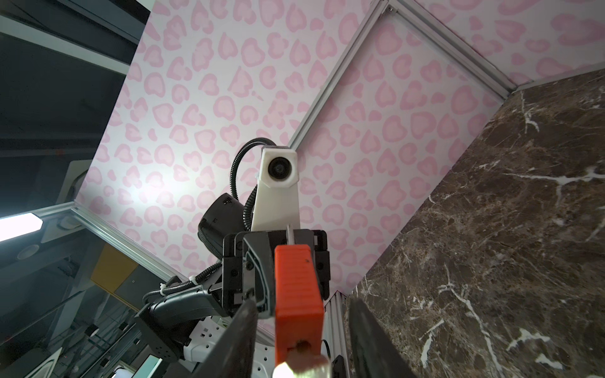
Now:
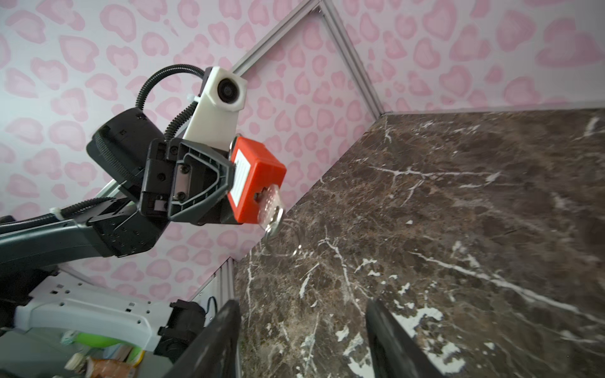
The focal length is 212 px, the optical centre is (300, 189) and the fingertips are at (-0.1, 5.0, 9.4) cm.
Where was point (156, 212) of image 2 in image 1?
[235, 306]
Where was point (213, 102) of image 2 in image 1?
[267, 186]
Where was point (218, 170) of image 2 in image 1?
[264, 285]
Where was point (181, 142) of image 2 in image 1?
[244, 238]
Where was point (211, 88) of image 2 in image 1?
[262, 173]
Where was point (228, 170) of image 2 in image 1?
[269, 293]
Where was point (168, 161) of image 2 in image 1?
[237, 257]
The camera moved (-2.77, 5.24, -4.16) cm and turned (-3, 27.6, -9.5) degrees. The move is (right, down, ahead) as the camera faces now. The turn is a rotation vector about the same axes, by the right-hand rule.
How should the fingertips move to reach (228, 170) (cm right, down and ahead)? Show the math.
Match in image 1: (269, 293)
Lens distortion: small
With the camera's turn undone = (269, 293) rotated by (3, -27.6, 9.5) degrees = (128, 285)
Parallax in y = 285 - 170 = 115 px
Pixels from centre = 285 - 189 = 96 px
Depth = (focal length * move down - pixels from centre * move ahead) / parallax = (212 * 5.24 - 96 * (-4.16)) / 115 = (1110.88 - (-399.36)) / 115 = 1510.24 / 115 = 13.1 cm
Right of the camera = (x - centre x) * depth / focal length = (228 - 300) * 13.1 / 212 = -4.4 cm
Down from the camera = (y - centre y) * depth / focal length = (170 - 189) * 13.1 / 212 = -1.2 cm
From the fingertips = (right, down, depth) - fingertips = (-4.4, -1.2, 13.1) - (-0.1, 5.0, 9.4) = (-4.3, -6.2, 3.7) cm
Would the fingertips close on that exact spot? no
